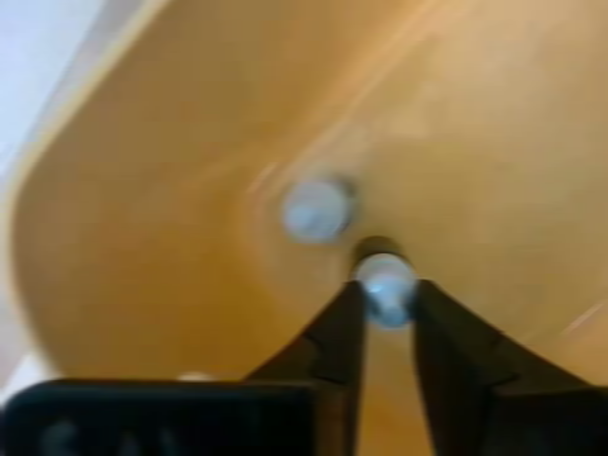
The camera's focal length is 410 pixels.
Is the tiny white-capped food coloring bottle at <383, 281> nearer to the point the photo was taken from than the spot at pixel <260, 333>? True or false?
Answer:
true
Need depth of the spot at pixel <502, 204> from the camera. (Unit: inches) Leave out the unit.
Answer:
5.3
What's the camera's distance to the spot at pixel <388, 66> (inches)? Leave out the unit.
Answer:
5.3
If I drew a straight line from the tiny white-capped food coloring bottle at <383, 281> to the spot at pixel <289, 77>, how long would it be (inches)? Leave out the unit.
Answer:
2.8
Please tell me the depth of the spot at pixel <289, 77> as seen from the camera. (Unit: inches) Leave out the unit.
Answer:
5.2
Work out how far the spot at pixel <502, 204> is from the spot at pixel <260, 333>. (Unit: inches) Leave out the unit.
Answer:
3.8
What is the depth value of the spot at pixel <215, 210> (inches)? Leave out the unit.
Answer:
5.7
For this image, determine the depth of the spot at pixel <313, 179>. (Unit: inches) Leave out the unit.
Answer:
5.7
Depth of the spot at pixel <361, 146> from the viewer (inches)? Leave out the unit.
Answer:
5.5
